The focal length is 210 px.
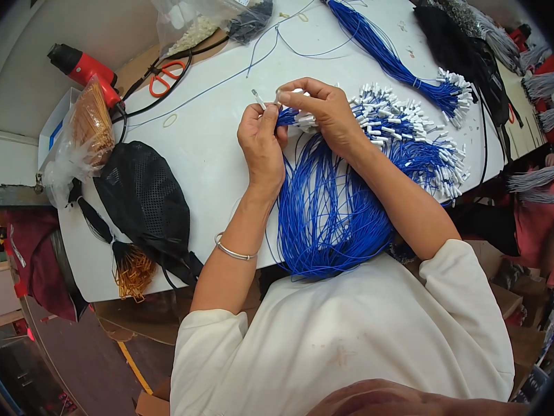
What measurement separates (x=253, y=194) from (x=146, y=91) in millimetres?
360

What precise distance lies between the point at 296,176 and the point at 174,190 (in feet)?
0.616

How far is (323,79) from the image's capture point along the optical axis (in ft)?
1.017

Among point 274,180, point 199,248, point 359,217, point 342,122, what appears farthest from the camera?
point 199,248

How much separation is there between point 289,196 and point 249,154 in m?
0.091

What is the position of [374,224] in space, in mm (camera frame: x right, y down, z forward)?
(148, 24, 300)

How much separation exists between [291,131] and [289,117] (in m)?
0.049

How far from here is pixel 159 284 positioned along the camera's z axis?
355mm

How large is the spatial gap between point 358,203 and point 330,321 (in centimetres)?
17.3

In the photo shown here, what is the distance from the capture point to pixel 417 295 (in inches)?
8.02

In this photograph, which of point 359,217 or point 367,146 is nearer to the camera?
point 367,146

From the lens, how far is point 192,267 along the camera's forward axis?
13.27 inches

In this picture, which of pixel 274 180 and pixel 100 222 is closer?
pixel 274 180

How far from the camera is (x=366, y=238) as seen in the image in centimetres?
30.4

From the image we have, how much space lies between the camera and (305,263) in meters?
0.320

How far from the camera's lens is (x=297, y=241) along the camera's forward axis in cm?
32.1

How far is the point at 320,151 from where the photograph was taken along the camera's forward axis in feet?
1.035

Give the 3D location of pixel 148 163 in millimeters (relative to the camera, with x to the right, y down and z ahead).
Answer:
(-201, -72, 288)

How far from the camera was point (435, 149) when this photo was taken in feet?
0.918

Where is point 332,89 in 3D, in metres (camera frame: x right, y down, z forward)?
(0.075, -0.155, 0.242)

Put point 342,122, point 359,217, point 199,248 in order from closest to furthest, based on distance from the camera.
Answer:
1. point 342,122
2. point 359,217
3. point 199,248

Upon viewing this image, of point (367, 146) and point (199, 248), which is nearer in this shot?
point (367, 146)

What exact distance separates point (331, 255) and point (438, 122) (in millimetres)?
311
